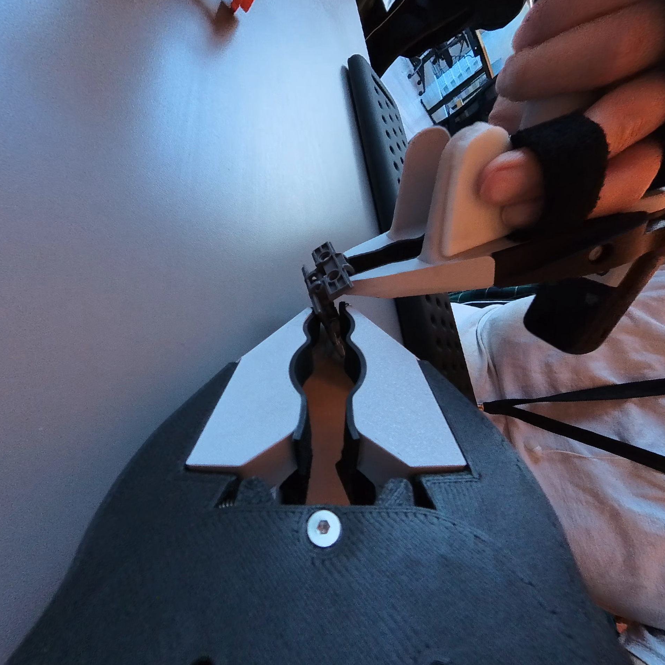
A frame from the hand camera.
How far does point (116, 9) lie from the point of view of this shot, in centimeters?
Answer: 12.8 centimeters or so.
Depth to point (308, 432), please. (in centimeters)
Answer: Close to 8.1 centimeters.
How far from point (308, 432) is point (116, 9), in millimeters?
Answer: Roughly 203 millimeters.
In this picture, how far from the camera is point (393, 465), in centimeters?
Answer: Estimated at 6.5 centimeters.
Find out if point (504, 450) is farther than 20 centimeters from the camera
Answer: no
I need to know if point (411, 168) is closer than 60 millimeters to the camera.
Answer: no
